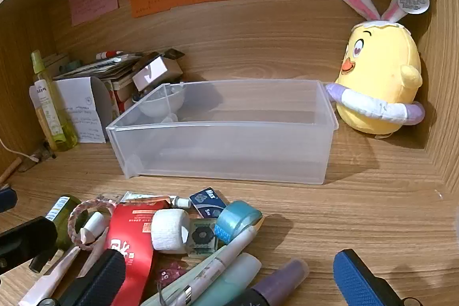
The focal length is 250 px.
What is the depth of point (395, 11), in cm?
23.1
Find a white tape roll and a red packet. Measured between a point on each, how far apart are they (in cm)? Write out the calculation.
White tape roll: pixel (170, 223), depth ≈ 19.3 cm
Red packet: pixel (130, 223), depth ≈ 21.3 cm
Gap in the image plane ≈ 4.4 cm
Depth gap = 21.3 - 19.3 = 2.0 cm
Total distance = √(gap in the image plane² + depth gap²) = √(4.4² + 2.0²) = 4.8 cm
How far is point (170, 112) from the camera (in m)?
0.414
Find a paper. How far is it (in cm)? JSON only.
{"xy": [95, 0], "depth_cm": 37.6}
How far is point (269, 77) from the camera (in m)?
0.438
